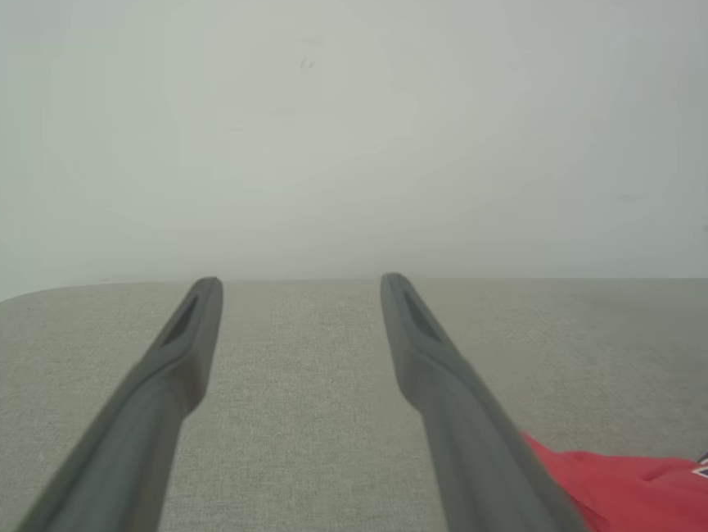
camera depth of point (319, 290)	0.49 m
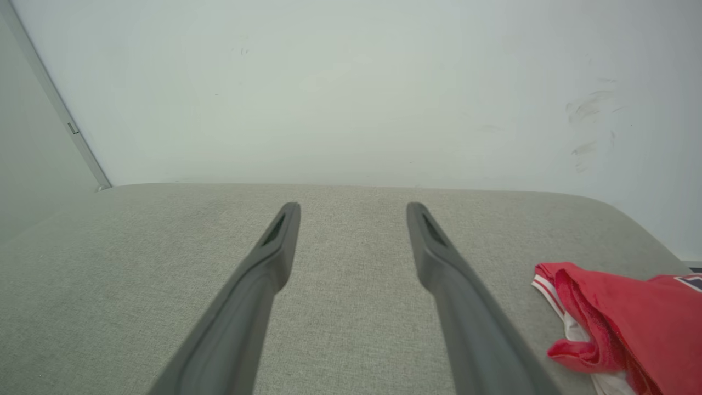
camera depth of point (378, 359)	0.24 m
